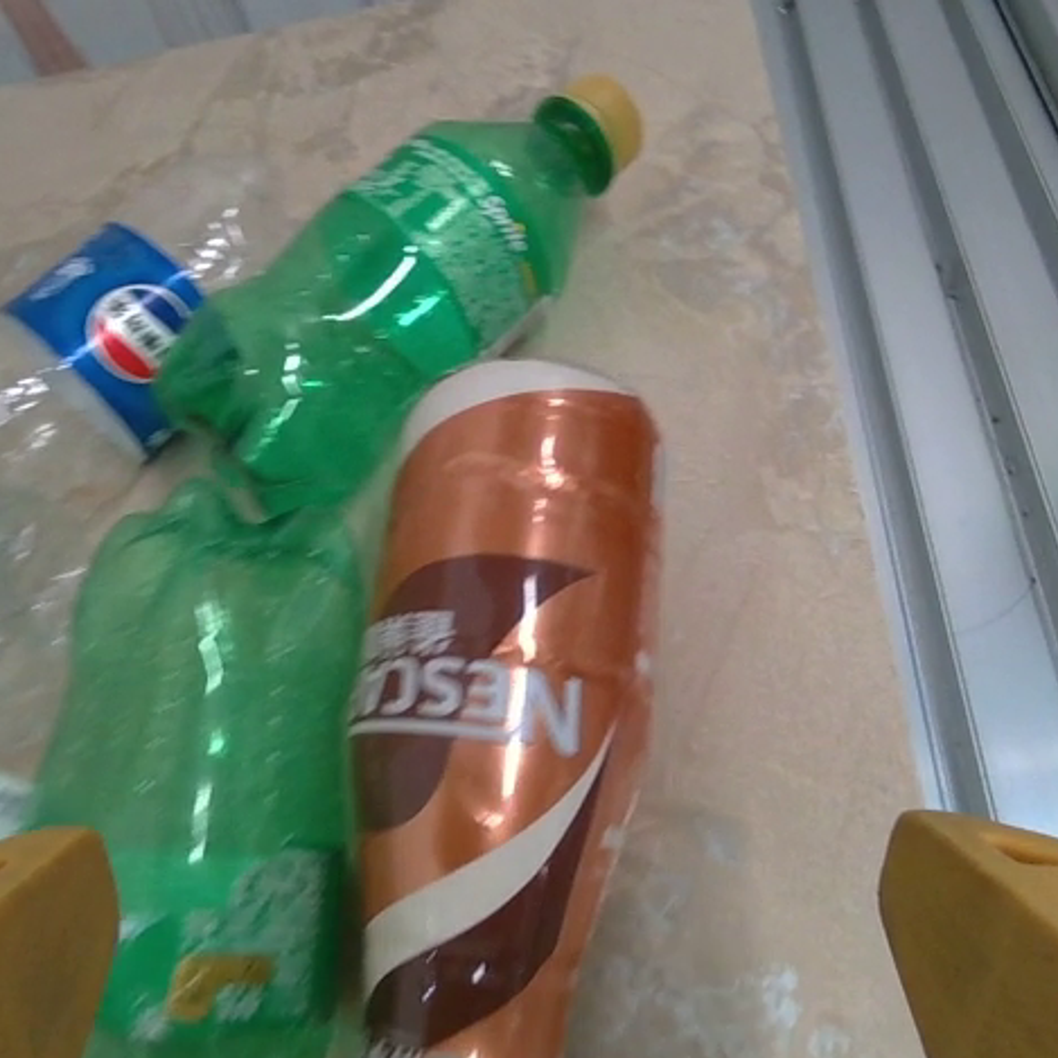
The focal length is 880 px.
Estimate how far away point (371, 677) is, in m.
0.16
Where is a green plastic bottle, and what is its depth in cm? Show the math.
Location: (418, 271)
Edge pixels: (340, 194), (491, 352)
Size in pixels = √((491 − 340)² + (352 − 194)²) = 219 px
Physical size ≈ 5.6 cm
Depth = focal length × physical size / size in pixels = 880 × 5.6 / 219 = 22.5 cm
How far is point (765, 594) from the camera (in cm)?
20.6
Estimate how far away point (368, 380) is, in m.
0.22
